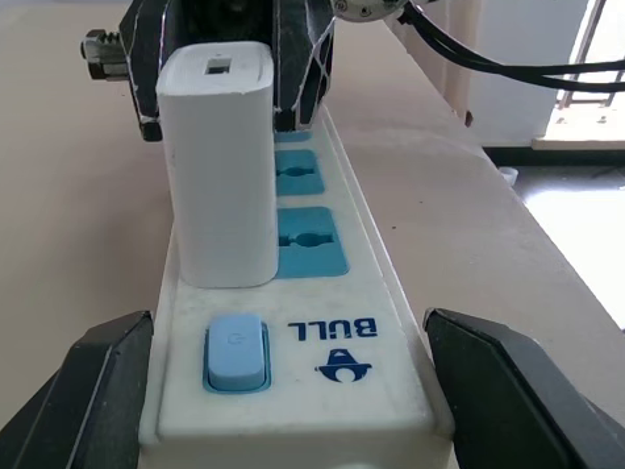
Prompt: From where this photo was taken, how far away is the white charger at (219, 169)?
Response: about 10.0 centimetres

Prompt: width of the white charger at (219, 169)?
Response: about 2.1 centimetres

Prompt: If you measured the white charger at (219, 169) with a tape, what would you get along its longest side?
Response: about 5.5 centimetres

